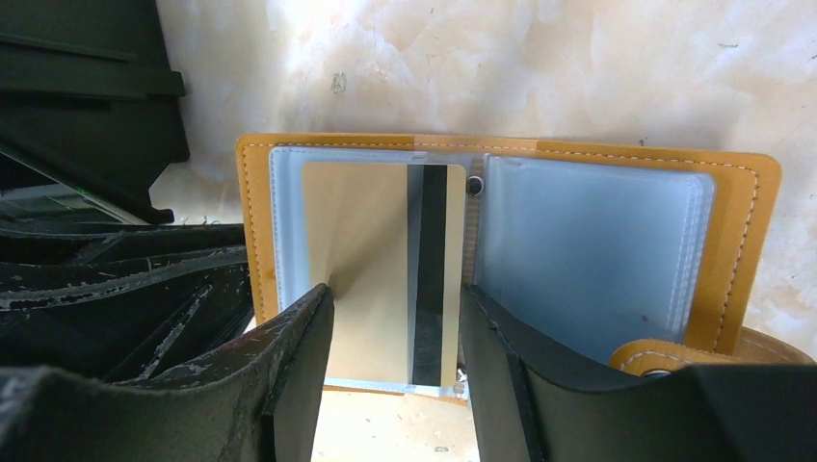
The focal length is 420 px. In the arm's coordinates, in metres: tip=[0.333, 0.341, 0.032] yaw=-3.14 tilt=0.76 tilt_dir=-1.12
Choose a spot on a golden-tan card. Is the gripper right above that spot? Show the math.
Golden-tan card: at (365, 250)
Going straight down, the gripper lands at: (397, 291)
Gap right in the picture ≈ -0.010 m
Gap up in the picture ≈ 0.016 m
Picture right, in the arm's axes = (cos(yaw), sin(yaw)) = (cos(-3.14), sin(-3.14)) = (-1.000, -0.002)
Picture up, in the arm's axes = (-sin(yaw), cos(yaw)) = (0.002, -1.000)
Move = gap right × picture right + gap up × picture up = -0.010 × (-1.000, -0.002) + 0.016 × (0.002, -1.000) = (0.010, -0.016) m
Goal = tip + move = (0.333, 0.341) + (0.010, -0.016) = (0.343, 0.325) m
Distance to move = √(0.010² + (-0.016)²) = 0.019 m
Lined up (within 0.02 m)? 0.019 < 0.02, so yes
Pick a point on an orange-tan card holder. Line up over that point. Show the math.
Orange-tan card holder: at (742, 241)
Going straight down, the gripper lands at: (397, 291)
Gap right in the picture ≈ 0.098 m
Gap up in the picture ≈ 0.027 m
Picture right, in the arm's axes = (cos(yaw), sin(yaw)) = (cos(-3.14), sin(-3.14)) = (-1.000, -0.002)
Picture up, in the arm's axes = (-sin(yaw), cos(yaw)) = (0.002, -1.000)
Move = gap right × picture right + gap up × picture up = 0.098 × (-1.000, -0.002) + 0.027 × (0.002, -1.000) = (-0.098, -0.027) m
Goal = tip + move = (0.333, 0.341) + (-0.098, -0.027) = (0.235, 0.314) m
Distance to move = √((-0.098)² + (-0.027)²) = 0.102 m
Lined up already (within 0.02 m)? 0.102 ≥ 0.02, so no
